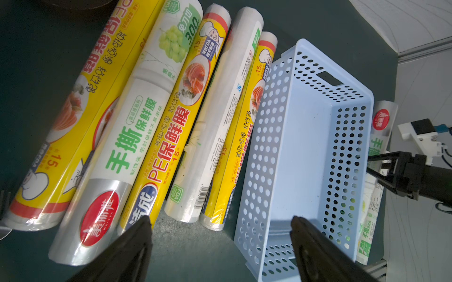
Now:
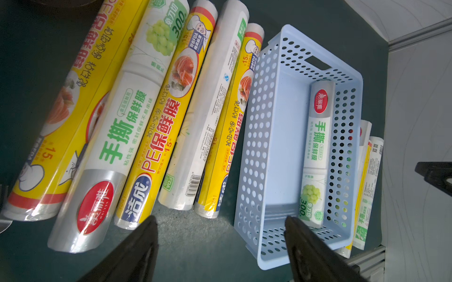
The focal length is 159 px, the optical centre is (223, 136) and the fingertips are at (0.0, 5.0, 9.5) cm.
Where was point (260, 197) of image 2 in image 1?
[265, 215]
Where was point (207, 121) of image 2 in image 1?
[218, 132]
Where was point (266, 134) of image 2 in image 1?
[274, 149]
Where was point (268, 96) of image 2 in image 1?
[279, 110]
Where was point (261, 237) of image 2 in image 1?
[263, 256]
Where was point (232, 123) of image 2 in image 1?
[242, 134]
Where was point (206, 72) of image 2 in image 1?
[218, 81]
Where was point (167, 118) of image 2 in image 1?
[176, 127]
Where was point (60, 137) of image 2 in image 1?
[66, 144]
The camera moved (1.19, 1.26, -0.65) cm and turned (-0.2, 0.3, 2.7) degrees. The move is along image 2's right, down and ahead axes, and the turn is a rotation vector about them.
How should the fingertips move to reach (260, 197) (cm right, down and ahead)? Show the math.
In image 1: (265, 215)
Lens distortion: small, but non-square pixels can throw off triangulation
Estimated depth: about 24.6 cm
Right of the camera: about 5.8 cm
Down from the camera: about 8.9 cm
From the fingertips = (right, down, depth) - fingertips = (5.8, 8.9, 24.6) - (0.0, 5.0, 9.5) = (5.8, 3.9, 15.1) cm
Would closing now pinch that exact spot? no
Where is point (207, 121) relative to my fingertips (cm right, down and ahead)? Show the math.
In image 1: (218, 132)
Lens distortion: small, but non-square pixels can throw off triangulation
Estimated depth: about 22.1 cm
Right of the camera = (x - centre x) * depth / focal length = (207 - 223) * 22.1 / 159 = -2.2 cm
Down from the camera = (y - centre y) * depth / focal length = (121 - 136) * 22.1 / 159 = -2.1 cm
From the fingertips = (right, down, depth) - fingertips = (-2.2, -2.1, 22.1) - (0.0, 5.0, 9.5) = (-2.2, -7.1, 12.6) cm
Would closing now pinch that exact spot? no
